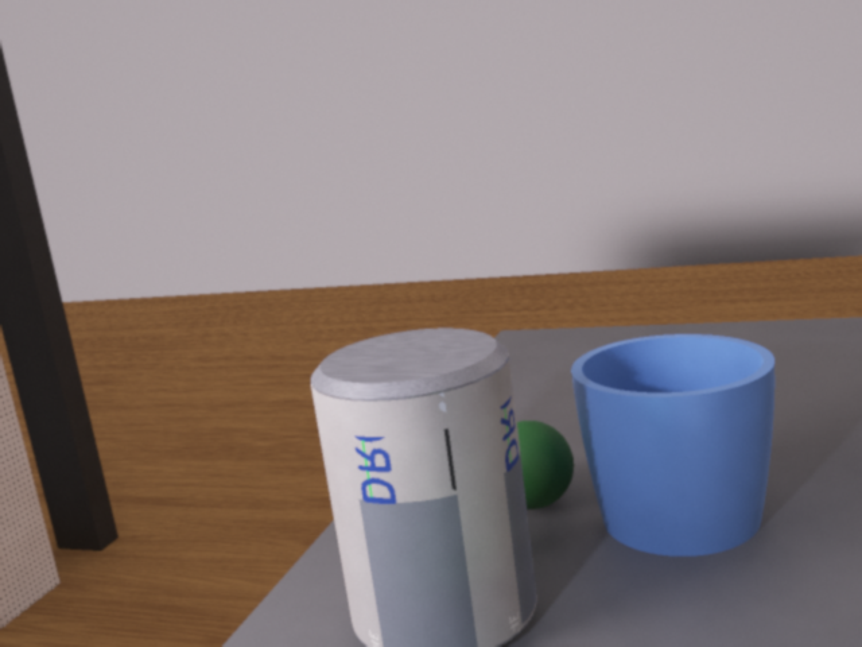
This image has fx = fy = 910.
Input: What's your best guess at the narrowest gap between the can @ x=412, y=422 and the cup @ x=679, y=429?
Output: Around 4 centimetres
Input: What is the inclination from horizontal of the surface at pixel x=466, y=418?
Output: Around 90°
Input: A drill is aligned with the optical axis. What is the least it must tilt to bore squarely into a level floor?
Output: Around 76°
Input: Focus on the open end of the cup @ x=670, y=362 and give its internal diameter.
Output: Around 8 centimetres
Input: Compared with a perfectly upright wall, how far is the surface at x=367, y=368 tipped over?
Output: Around 90°
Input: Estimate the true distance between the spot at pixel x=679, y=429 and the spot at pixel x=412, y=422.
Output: Around 12 centimetres
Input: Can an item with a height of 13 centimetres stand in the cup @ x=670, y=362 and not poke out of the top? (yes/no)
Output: No
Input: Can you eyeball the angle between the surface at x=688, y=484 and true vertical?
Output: Around 7°
